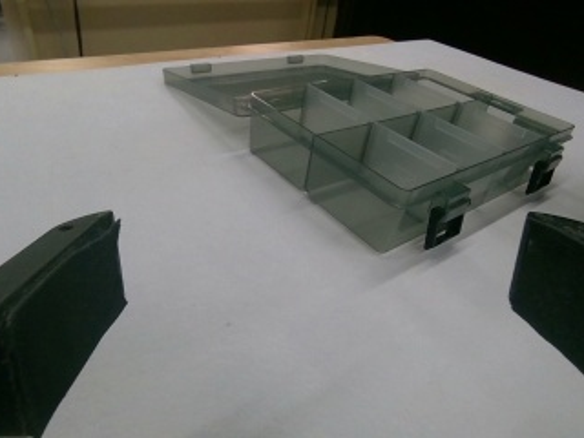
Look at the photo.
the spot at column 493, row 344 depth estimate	176 mm
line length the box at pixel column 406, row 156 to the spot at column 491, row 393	130 mm
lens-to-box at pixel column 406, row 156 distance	234 mm
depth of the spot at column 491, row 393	157 mm
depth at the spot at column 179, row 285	175 mm
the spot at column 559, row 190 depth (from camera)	298 mm
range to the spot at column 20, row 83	318 mm
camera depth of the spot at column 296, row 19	1754 mm
